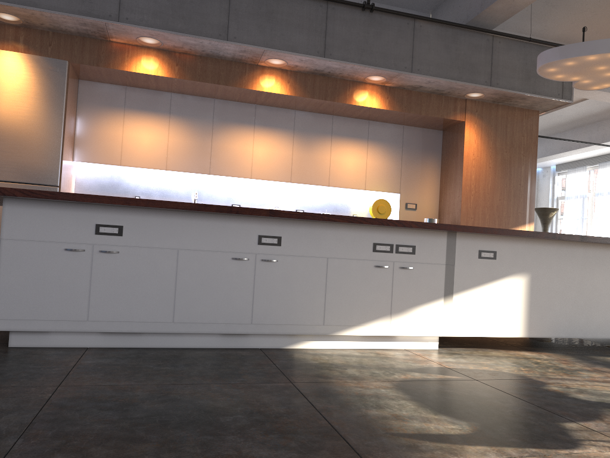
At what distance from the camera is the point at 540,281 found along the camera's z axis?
431 centimetres

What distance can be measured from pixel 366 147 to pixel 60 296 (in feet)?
14.3

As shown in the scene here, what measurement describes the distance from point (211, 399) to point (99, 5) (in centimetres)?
412

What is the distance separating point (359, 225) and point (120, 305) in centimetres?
171

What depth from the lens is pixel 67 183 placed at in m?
5.49

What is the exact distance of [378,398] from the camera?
8.35ft

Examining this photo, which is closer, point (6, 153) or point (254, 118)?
point (6, 153)

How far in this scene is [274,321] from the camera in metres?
3.66

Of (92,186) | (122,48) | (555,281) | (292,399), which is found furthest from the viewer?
(92,186)

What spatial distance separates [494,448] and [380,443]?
1.38 ft

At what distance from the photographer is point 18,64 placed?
503cm

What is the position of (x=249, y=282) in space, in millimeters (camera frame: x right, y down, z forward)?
(-535, 290, 3613)

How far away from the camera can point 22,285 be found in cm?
321

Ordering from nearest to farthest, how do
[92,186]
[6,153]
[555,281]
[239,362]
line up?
[239,362] → [555,281] → [6,153] → [92,186]

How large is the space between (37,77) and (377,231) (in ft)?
12.1

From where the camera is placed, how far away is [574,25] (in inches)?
281

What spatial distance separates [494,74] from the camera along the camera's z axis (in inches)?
240

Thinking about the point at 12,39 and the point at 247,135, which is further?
the point at 247,135

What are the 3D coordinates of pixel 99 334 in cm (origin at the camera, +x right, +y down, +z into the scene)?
(-146, 60, 338)

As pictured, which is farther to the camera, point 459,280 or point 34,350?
point 459,280

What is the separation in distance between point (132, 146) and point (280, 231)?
10.0 ft

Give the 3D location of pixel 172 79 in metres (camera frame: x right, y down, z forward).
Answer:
(-1.64, -1.70, 5.58)

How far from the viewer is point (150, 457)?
5.49ft
